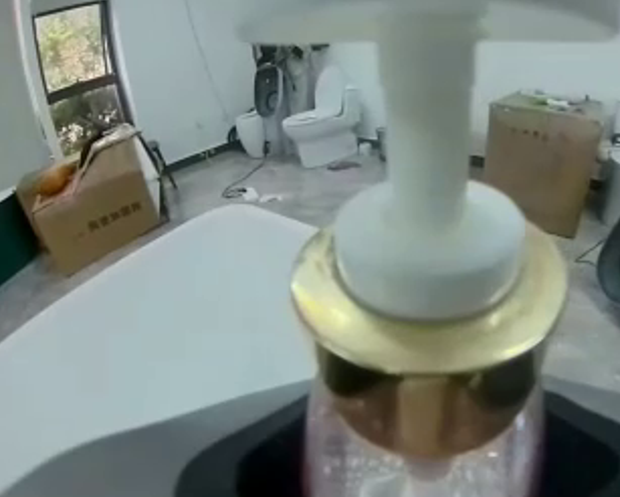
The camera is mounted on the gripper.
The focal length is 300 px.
The surface at (614, 287) appears at a camera distance of 775 millimetres.
Seen from the camera, the surface at (237, 374) lies at a depth of 644 millimetres.
Between the surface at (505, 67) and the surface at (574, 192), the object deeper in the scene is the surface at (505, 67).
The surface at (158, 71) appears at a camera distance of 3067 millimetres.
The camera is separated from the surface at (314, 176) by 2611 millimetres.
The distance between the camera and the surface at (156, 358) comes out to 668 millimetres.
